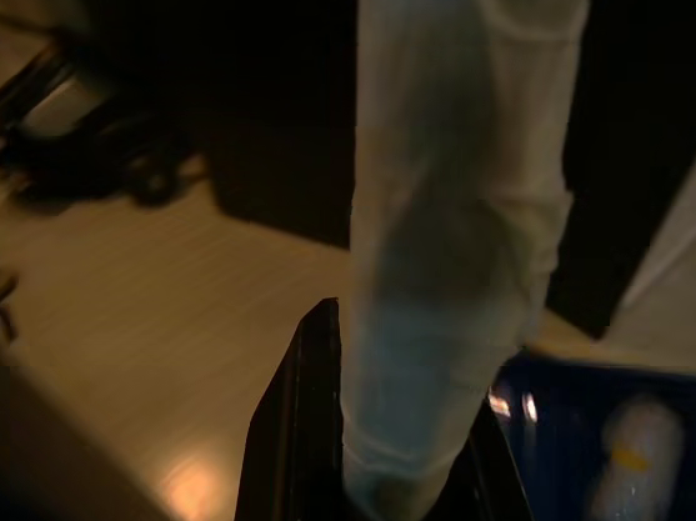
how about point column 585, row 359, is it farther than 700 mm from the camera
yep
What distance is point column 284, row 455 from the camera at?
It's 65 mm away.
How much distance separates the camera from point column 362, row 390?
It's about 59 mm away.
depth of point column 450, row 449
It's roughly 61 mm from the lens.
In terms of depth, which comes first from the camera: point column 622, row 359 or point column 396, row 510?
That's point column 396, row 510.
Give an estimate of the distance between point column 450, row 449 and point column 459, row 24.
Somewhere around 46 mm.
How much distance separates the camera from point column 459, row 24?
Roughly 46 mm from the viewpoint.
